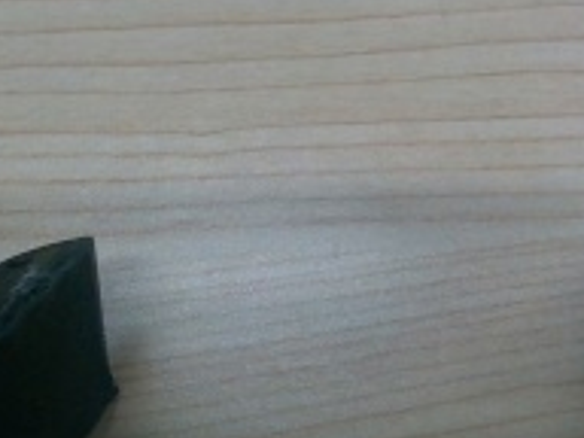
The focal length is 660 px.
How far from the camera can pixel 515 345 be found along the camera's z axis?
99 mm

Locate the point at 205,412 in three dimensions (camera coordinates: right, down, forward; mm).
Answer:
(-13, 29, 97)

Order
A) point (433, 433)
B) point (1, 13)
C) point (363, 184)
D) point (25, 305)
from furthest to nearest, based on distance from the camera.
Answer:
point (1, 13), point (363, 184), point (433, 433), point (25, 305)

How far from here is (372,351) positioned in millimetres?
100

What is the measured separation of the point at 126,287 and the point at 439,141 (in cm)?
6.0

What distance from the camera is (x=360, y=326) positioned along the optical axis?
4.01 inches

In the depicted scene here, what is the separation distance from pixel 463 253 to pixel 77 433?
0.06m

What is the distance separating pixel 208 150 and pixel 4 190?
3.6 cm

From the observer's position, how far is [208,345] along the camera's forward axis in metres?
0.10

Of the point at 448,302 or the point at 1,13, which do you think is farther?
the point at 1,13

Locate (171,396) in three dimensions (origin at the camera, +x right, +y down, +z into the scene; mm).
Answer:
(-18, 27, 98)

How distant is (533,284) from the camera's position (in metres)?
0.10

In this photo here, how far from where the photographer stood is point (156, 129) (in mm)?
122

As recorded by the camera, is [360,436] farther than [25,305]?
Yes

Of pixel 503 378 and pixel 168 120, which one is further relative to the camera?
pixel 168 120

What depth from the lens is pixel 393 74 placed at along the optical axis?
0.413 ft

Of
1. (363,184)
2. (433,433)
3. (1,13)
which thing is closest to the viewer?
(433,433)

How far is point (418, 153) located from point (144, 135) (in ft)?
0.16

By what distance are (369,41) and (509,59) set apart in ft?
0.09

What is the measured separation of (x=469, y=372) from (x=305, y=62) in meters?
0.07

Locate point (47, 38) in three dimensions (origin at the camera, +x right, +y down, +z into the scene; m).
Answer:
(-0.048, -0.035, 0.134)

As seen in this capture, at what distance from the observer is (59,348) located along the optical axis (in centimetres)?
7.7

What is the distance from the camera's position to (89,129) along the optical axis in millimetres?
123
